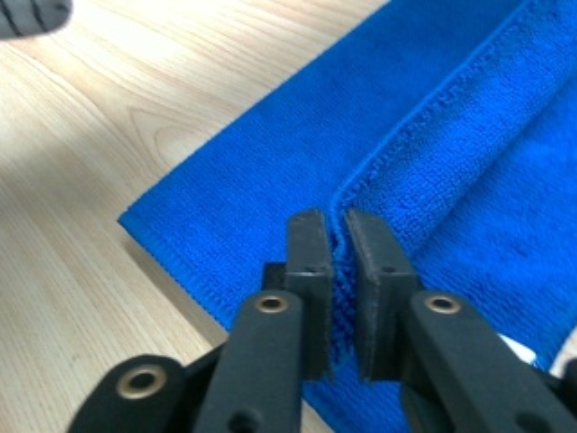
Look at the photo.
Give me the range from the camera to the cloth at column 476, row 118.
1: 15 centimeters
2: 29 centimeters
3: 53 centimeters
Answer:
1: 15 centimeters
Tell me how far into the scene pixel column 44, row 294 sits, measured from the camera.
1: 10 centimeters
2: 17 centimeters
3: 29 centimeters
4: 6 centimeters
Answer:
2: 17 centimeters
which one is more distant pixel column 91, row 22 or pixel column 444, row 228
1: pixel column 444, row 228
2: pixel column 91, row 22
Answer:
2: pixel column 91, row 22
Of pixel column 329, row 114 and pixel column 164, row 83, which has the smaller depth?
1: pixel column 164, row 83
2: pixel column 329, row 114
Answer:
2: pixel column 329, row 114
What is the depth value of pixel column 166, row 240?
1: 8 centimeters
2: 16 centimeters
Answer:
2: 16 centimeters
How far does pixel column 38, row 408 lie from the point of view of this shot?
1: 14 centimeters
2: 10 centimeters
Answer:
1: 14 centimeters
